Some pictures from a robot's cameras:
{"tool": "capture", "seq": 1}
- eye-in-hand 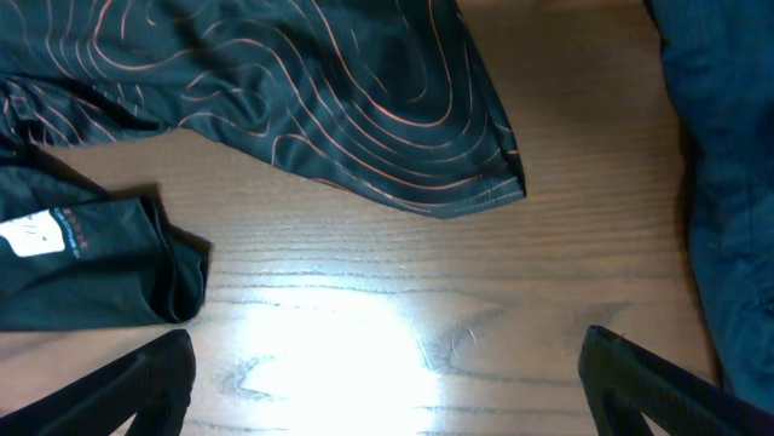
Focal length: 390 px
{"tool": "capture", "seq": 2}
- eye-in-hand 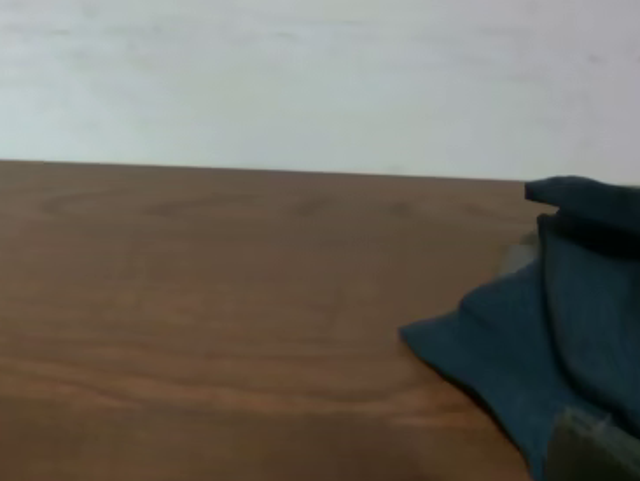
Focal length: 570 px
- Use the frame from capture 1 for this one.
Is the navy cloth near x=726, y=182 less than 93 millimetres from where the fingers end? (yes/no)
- No
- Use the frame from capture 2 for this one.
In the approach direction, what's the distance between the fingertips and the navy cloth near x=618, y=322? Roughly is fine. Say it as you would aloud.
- Two hundred nine millimetres
